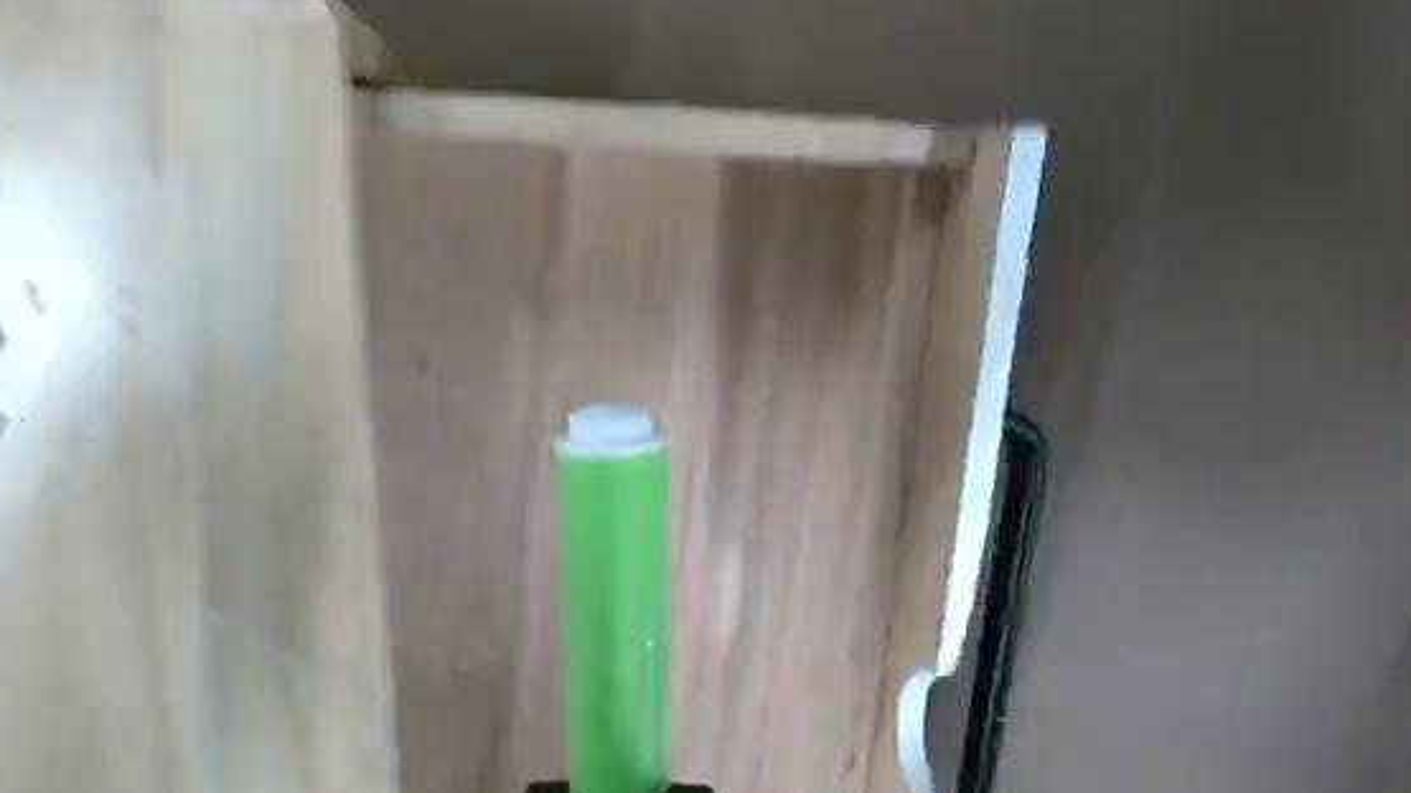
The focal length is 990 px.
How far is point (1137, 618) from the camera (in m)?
0.412
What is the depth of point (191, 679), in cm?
20.9
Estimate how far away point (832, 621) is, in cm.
32.1
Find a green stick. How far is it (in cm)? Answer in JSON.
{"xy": [611, 453], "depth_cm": 14.3}
